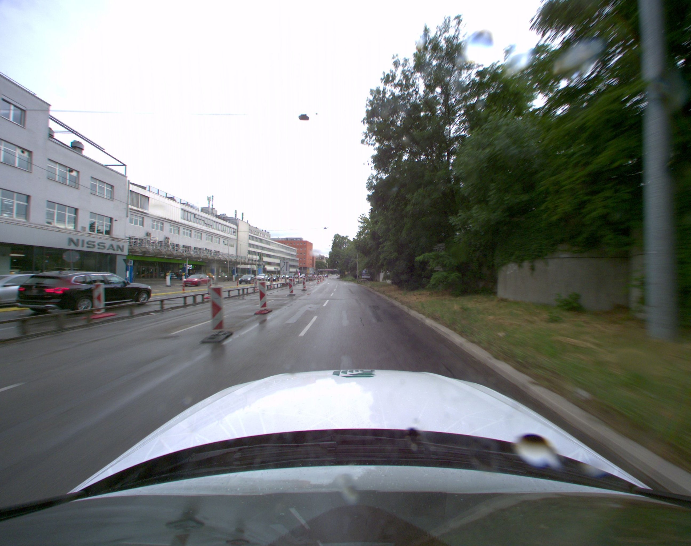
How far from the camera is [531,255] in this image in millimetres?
8314

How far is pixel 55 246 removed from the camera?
2435 cm

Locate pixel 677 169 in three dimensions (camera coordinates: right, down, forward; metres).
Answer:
(6.33, -1.94, 5.00)

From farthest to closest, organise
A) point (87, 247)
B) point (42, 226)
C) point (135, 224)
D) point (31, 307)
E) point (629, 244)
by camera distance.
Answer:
point (135, 224) > point (87, 247) > point (42, 226) > point (31, 307) > point (629, 244)

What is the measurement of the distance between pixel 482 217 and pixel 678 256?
447 cm

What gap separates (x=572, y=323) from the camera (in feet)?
17.4

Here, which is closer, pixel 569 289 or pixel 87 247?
pixel 569 289

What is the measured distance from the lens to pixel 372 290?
23893 millimetres

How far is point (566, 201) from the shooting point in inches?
243

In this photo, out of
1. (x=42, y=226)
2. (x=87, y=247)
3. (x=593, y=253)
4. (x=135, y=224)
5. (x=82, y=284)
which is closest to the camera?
(x=593, y=253)

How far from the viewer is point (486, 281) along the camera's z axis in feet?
39.3

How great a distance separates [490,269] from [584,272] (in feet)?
14.8

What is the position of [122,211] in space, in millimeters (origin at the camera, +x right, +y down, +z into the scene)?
(-28578, -7365, 32408)

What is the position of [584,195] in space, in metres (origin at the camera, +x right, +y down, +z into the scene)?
(5.41, -1.74, 5.98)

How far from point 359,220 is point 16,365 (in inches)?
1574

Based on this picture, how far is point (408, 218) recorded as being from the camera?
14929 mm

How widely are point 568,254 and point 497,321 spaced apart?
3517 mm

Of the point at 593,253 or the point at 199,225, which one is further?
the point at 199,225

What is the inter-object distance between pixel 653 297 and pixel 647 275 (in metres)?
0.39

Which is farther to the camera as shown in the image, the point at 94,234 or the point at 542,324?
the point at 94,234

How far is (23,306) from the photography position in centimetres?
873

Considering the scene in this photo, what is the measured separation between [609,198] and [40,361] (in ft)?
38.8

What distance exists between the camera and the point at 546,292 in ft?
26.1
